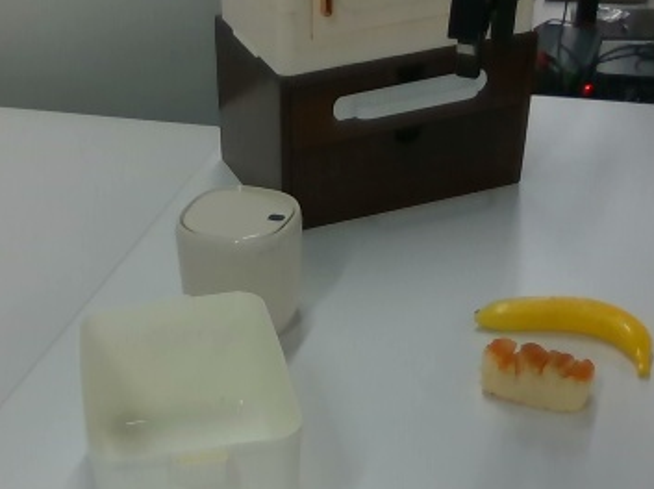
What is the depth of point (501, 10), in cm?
110.5
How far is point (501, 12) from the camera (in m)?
1.107
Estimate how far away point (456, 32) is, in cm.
101.9
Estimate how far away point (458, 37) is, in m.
1.019
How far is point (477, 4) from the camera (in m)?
0.994
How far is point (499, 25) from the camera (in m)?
1.115
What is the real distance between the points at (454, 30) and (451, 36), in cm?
0.6
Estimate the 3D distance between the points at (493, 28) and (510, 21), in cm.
1.9
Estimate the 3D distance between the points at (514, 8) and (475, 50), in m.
0.094
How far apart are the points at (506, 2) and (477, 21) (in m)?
0.117
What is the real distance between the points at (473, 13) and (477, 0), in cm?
1.2
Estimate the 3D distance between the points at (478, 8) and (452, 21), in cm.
2.5
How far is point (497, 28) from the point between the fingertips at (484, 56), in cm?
4.5
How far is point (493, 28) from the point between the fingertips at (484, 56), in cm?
4.6
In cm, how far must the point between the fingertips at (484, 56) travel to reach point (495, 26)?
4.6
